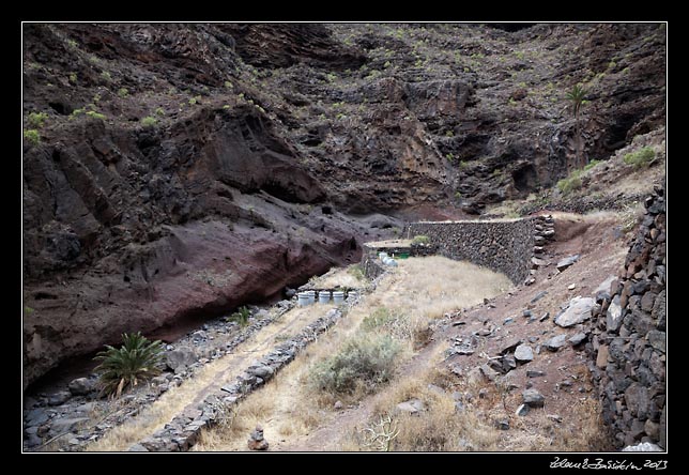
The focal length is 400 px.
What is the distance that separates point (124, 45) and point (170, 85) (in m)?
5.19

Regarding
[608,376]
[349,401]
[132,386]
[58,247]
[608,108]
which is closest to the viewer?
[608,376]

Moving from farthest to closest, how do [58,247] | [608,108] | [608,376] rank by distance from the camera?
[608,108]
[58,247]
[608,376]

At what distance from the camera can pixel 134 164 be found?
25.6m

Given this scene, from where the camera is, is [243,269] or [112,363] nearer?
[112,363]

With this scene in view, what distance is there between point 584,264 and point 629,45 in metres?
48.1

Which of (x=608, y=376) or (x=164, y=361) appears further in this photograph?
(x=164, y=361)

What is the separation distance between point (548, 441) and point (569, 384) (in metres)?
1.03

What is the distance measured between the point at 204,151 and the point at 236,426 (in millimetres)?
26973

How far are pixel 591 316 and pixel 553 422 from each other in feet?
7.27

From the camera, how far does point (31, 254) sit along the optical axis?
18.5 meters

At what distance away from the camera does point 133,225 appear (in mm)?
23734

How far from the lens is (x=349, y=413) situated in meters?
6.14

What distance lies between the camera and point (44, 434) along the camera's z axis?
1287 cm

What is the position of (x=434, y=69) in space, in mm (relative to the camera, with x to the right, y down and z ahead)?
(12997, -24224, 57750)

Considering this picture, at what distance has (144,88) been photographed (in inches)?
1249

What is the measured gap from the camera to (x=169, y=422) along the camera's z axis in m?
7.12

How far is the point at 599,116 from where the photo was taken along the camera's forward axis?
38.9m

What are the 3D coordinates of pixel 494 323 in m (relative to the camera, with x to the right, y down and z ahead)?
(2.98, 1.71, 7.98)

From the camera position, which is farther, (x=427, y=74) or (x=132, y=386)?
(x=427, y=74)

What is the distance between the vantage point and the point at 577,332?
5938mm

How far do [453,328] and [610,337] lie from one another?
162 inches

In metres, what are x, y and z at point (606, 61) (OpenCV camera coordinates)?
(29.38, -19.77, 45.12)
